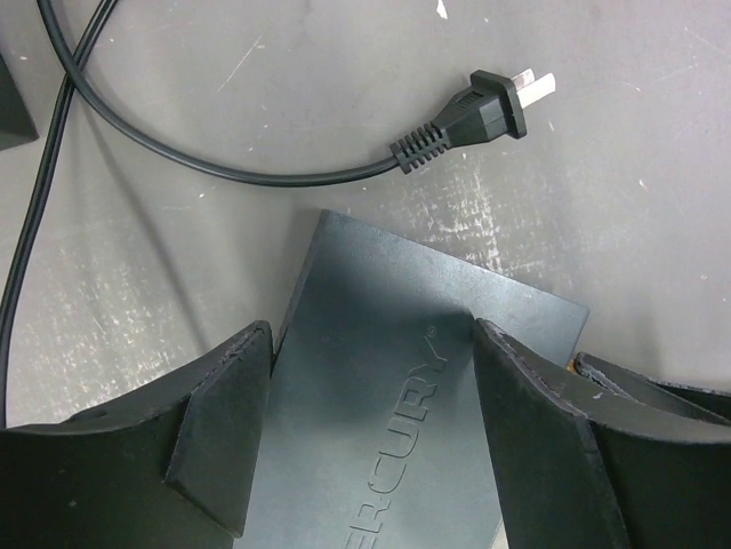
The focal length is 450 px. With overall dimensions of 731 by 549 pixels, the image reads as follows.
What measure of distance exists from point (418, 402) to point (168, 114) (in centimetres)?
12.8

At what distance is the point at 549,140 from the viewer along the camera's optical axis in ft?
0.562

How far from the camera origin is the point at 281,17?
14.8 centimetres

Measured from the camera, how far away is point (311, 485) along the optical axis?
0.151 metres

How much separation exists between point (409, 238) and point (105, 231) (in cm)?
10.5

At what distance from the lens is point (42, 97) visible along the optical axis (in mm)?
139

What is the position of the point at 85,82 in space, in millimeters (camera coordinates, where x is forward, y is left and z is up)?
(138, 89, 60)

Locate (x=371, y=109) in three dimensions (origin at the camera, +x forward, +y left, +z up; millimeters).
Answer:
(158, 0, 59)

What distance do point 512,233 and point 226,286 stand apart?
110mm

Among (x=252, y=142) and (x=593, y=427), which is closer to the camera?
(x=593, y=427)

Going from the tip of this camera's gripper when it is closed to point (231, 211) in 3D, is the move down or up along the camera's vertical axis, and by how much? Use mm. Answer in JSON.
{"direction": "up", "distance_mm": 41}

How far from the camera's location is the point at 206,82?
147 mm

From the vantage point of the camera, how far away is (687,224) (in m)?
0.187

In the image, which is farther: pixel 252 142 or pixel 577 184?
pixel 577 184

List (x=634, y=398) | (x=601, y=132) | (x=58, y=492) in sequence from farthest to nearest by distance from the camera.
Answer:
(x=601, y=132) > (x=634, y=398) > (x=58, y=492)

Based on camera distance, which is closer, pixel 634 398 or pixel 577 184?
pixel 634 398

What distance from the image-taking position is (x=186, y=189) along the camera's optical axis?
5.96 inches

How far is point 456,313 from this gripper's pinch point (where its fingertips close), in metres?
0.029

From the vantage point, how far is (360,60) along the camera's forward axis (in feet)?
0.507

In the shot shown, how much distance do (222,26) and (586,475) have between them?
0.521 ft

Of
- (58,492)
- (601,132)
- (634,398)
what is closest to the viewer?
(58,492)

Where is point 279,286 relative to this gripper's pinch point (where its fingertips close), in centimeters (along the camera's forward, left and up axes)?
(1.3, 3.4, 1.5)

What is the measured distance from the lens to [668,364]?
0.196 metres

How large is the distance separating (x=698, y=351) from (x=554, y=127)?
122 mm

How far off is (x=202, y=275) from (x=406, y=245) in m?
0.072

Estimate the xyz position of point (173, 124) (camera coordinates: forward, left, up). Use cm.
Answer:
(14.7, 6.6, 5.0)

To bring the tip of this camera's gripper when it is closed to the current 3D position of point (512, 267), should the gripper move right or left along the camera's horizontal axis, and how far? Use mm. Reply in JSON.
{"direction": "right", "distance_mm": 55}
